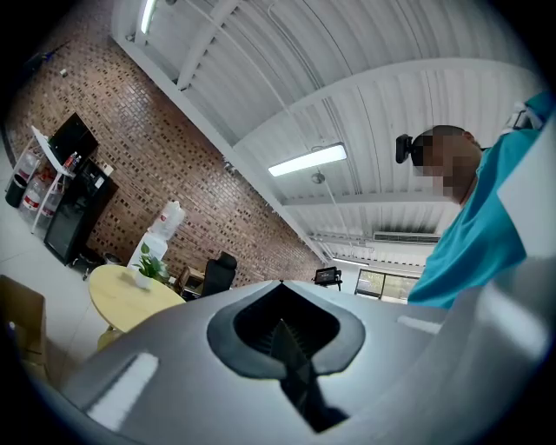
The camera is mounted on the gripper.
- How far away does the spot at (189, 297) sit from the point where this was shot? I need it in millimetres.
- About 1454 millimetres.
